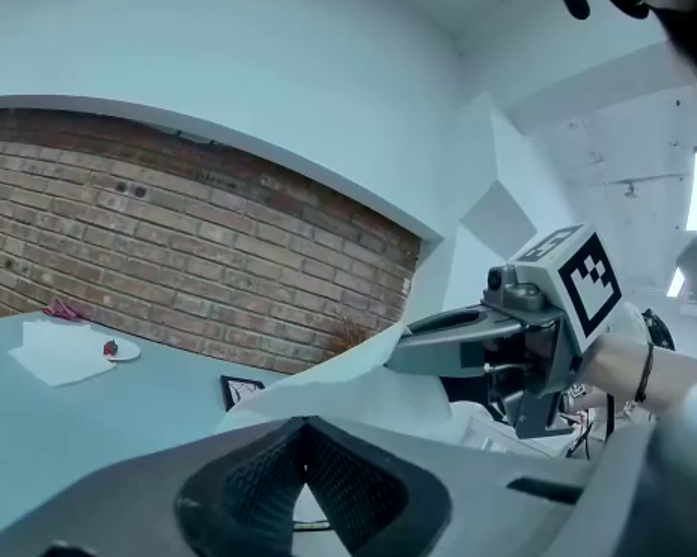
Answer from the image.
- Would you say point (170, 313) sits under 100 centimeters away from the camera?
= yes
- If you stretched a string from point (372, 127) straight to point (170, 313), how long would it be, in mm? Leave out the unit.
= 935
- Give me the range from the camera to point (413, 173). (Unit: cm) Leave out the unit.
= 85.4
